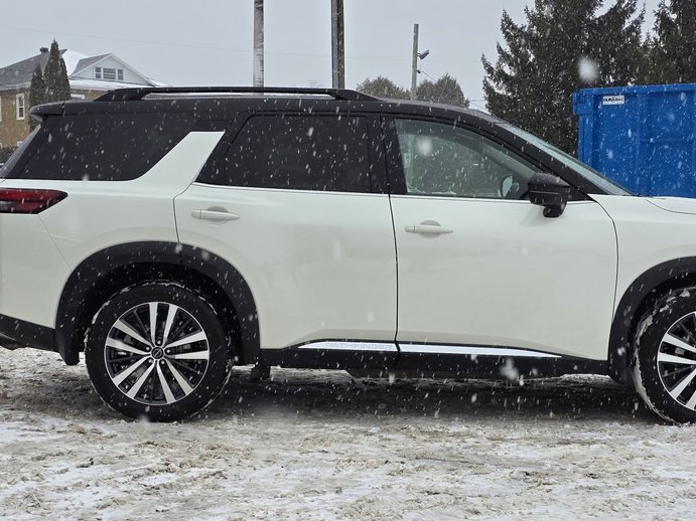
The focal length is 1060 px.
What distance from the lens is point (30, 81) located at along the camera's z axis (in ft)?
229

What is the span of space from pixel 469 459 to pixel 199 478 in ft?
4.16

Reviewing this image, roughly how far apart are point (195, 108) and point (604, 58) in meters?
31.0

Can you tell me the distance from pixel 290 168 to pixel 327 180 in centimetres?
22

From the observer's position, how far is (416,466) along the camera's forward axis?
191 inches

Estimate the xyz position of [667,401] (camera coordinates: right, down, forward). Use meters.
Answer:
(1.70, 0.76, 5.57)

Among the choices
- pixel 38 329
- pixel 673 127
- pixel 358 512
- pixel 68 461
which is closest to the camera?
pixel 358 512

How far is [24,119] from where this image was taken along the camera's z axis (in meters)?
71.2

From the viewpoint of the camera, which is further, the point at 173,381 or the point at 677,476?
the point at 173,381

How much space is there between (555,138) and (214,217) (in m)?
29.1

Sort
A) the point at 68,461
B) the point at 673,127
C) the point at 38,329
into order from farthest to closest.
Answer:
the point at 673,127 → the point at 38,329 → the point at 68,461

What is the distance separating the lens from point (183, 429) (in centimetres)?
570

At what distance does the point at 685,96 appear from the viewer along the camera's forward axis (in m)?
13.2

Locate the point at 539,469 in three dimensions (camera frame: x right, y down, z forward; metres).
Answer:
(0.87, 0.95, 4.78)

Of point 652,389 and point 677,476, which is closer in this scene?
point 677,476

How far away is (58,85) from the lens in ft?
199

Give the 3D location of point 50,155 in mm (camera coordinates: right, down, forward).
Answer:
(-1678, -595, 6089)

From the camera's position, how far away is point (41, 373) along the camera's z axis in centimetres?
782

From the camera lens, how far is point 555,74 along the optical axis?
1373 inches

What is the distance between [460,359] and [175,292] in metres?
1.57

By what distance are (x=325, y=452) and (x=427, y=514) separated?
3.77 ft

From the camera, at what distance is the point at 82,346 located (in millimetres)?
6021
